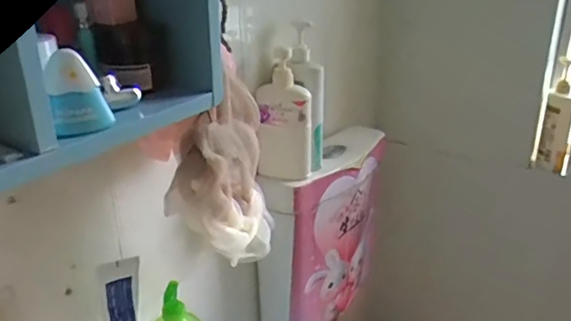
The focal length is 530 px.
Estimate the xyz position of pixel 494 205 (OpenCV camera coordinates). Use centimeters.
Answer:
(54.9, 11.9, 139.5)

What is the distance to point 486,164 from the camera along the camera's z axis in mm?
1325

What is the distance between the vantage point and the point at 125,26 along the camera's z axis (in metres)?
0.570

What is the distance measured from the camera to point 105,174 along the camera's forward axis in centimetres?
71.0

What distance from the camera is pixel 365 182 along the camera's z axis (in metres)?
1.075

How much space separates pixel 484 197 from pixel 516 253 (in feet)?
0.807

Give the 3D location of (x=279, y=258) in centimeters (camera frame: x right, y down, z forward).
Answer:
(-1.2, 18.1, 97.7)

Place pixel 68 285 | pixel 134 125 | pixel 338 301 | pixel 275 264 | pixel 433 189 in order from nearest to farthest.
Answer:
pixel 134 125 < pixel 68 285 < pixel 275 264 < pixel 338 301 < pixel 433 189

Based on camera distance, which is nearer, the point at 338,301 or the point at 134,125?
the point at 134,125

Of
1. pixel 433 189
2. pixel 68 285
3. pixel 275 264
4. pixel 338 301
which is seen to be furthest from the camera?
pixel 433 189

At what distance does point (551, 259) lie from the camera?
1.474 meters

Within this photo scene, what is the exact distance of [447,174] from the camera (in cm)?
140.2

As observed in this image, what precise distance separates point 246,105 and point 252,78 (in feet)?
0.938

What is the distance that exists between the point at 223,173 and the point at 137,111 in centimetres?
13.2

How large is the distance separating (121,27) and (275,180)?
0.416 m

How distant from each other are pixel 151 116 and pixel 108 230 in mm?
251

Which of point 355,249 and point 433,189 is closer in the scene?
point 355,249

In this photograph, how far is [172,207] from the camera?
0.668 m

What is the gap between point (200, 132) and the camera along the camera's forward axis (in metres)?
0.618

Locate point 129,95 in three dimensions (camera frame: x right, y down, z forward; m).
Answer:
(-0.159, -0.066, 0.543)

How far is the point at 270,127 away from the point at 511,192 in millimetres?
739

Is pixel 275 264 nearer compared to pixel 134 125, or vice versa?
pixel 134 125

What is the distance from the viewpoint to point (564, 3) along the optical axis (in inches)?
43.16
